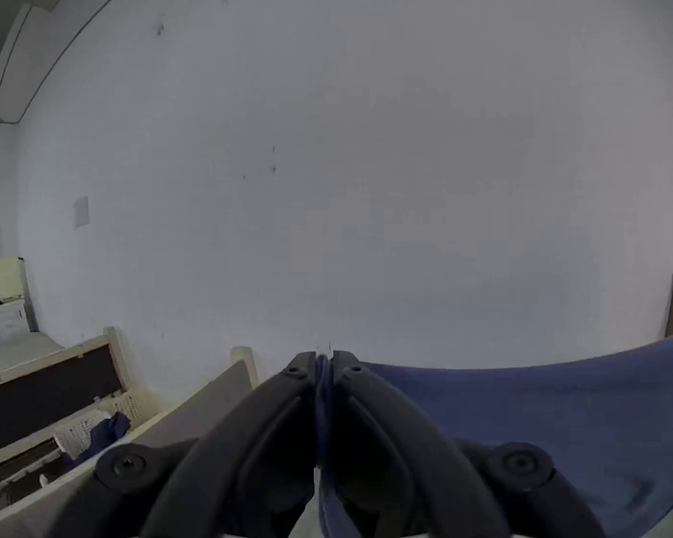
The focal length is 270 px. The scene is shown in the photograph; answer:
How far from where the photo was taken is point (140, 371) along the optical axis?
1106mm

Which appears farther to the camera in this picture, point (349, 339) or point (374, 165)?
point (349, 339)

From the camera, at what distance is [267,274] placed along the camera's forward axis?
79.8 cm

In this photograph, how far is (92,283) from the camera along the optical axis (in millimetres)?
1116

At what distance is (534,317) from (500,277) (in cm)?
16.0

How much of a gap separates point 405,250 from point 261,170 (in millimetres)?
463

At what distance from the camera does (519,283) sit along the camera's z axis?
61.3 centimetres

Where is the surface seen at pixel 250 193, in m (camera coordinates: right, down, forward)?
(-0.254, -0.223, 0.764)

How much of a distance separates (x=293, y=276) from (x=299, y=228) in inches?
5.49

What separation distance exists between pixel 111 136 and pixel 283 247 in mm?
1093

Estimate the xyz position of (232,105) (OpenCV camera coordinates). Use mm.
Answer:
(-329, -516, 724)

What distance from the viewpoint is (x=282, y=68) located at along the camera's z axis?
659mm

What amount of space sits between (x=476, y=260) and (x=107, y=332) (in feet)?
5.142

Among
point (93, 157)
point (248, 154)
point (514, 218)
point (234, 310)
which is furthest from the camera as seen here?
point (93, 157)

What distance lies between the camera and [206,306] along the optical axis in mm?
889

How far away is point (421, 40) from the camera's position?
1.778ft

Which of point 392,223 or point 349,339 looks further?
point 349,339

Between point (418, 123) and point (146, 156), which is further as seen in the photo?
point (146, 156)

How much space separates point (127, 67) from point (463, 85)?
58.56 inches

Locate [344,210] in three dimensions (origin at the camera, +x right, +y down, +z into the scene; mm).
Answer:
(21, -150, 701)

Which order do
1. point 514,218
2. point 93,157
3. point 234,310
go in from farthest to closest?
1. point 93,157
2. point 234,310
3. point 514,218

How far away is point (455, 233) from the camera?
2.091ft

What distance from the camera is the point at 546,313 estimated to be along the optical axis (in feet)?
1.983
